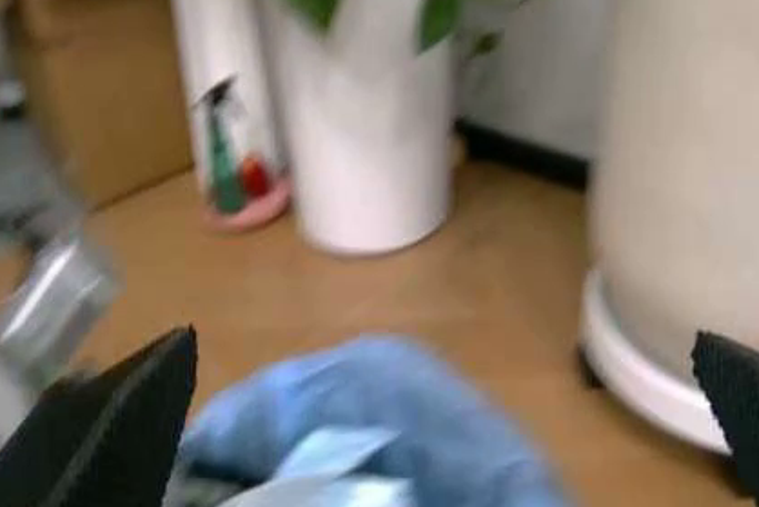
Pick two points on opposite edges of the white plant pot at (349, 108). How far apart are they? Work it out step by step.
Physical span ≈ 34.0 cm
Edges: (282, 115), (450, 98)
Apparent span = sqrt((450 - 282)^2 + (115 - 98)^2) = 169 px
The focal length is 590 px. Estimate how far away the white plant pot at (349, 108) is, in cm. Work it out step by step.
Depth = focal length * physical span / apparent span = 590 * 34.0 / 169 = 118.7 cm
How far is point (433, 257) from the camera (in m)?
1.206
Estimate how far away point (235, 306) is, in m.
1.154
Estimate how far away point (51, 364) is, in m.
0.244
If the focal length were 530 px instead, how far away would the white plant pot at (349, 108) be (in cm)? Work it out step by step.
Depth = focal length * physical span / apparent span = 530 * 34.0 / 169 = 106.6 cm
